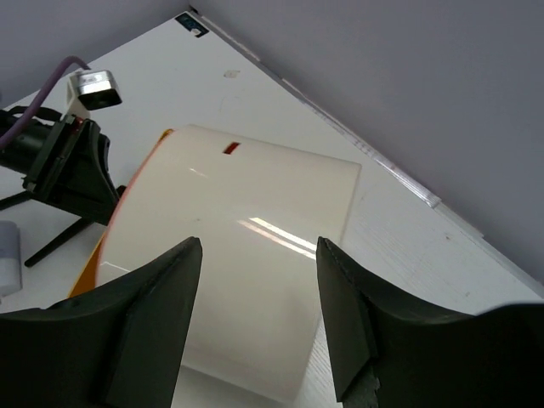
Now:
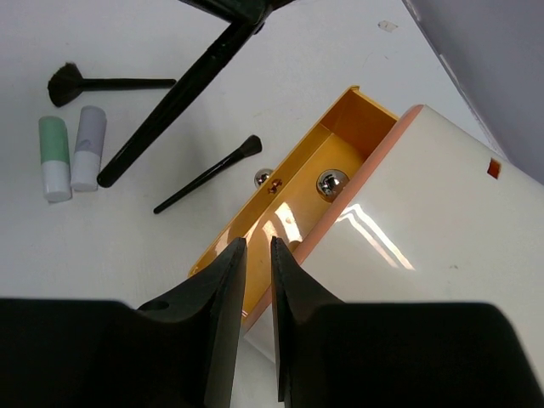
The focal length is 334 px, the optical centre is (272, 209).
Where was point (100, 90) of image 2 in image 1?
[9, 207]
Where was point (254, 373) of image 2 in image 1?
[190, 389]
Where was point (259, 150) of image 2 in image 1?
hidden
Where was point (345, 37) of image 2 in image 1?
[200, 94]
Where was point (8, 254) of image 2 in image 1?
out of view
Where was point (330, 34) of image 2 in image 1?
[188, 96]
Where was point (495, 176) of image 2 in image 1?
[229, 152]
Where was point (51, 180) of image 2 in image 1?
out of view
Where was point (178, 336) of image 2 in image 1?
on the gripper
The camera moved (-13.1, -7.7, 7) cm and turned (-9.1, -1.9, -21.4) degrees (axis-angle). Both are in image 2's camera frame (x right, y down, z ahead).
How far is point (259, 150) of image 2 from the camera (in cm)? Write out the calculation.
In image 1: hidden, so can't triangulate
Depth ≈ 46.6 cm
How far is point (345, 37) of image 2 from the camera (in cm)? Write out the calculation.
In image 1: (200, 94)
Lens distortion: small
With the camera's turn undone = (200, 94) rotated by (9.1, 1.9, 21.4) degrees = (267, 14)
Shift in x = 267 − 345 = -78 px
Pixels from centre = 267 − 272 = -5 px
Depth = (focal length × move right − pixels from centre × move ahead) ÷ shift = (334 × (-13.1) − (-5) × 7) ÷ (-78) = (-4375.4 − (-35)) ÷ (-78) = -4340.4 ÷ (-78) = 55.6 cm
